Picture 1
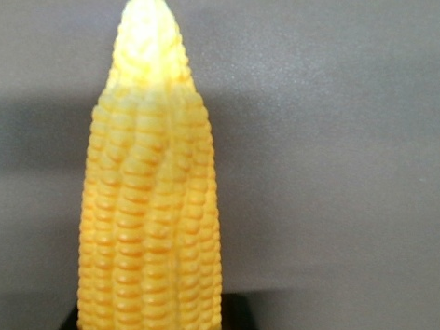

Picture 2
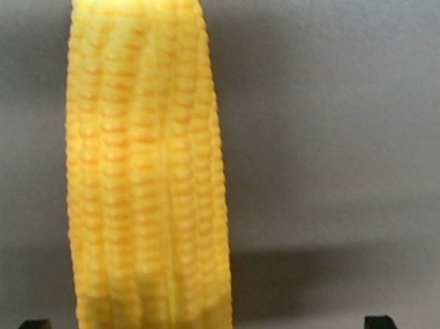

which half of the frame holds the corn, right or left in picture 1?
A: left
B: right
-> A
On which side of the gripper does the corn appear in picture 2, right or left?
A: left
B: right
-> A
